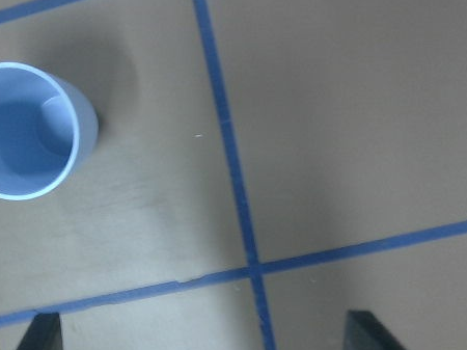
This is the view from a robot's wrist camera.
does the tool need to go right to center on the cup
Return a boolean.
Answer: false
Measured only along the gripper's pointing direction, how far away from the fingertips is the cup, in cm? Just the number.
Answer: 22.0
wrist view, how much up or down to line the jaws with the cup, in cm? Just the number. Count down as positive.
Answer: -5.1
